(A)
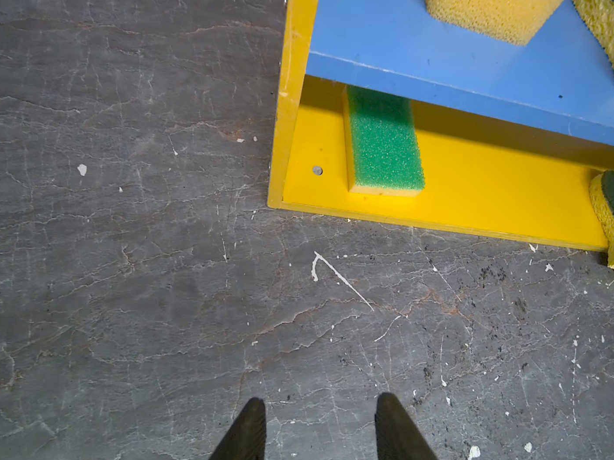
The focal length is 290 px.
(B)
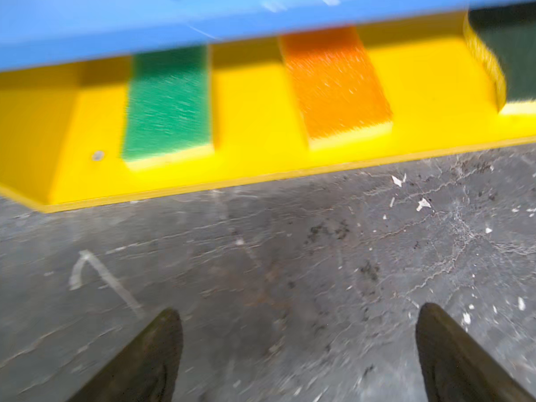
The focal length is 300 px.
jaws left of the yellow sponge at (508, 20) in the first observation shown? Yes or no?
yes
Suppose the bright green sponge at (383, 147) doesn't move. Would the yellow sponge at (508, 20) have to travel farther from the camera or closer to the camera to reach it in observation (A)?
farther
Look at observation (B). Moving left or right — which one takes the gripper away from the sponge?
right
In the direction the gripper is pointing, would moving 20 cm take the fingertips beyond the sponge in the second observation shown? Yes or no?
yes
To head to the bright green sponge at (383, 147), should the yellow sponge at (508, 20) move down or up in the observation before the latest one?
down
